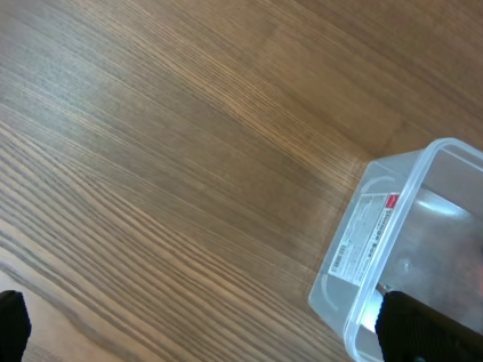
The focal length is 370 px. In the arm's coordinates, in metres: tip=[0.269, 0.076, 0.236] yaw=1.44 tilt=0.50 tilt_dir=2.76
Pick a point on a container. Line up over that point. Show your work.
Container: pixel (442, 201)
Going straight down, the gripper lands at: (167, 222)
Gap right in the image ≈ 0.282 m
Gap up in the image ≈ 0.021 m
Image right, in the arm's axes = (cos(yaw), sin(yaw)) = (cos(1.44), sin(1.44)) = (0.130, 0.991)
Image up, in the arm's axes = (-sin(yaw), cos(yaw)) = (-0.991, 0.130)
Move = gap right × image right + gap up × image up = 0.282 × (0.130, 0.991) + 0.021 × (-0.991, 0.130) = (0.016, 0.282) m
Target = tip + move = (0.269, 0.076) + (0.016, 0.282) = (0.285, 0.358) m
Length of the move = √(0.016² + 0.282²) = 0.282 m
Lined up to begin with (within 0.02 m)? 0.282 ≥ 0.02, so no
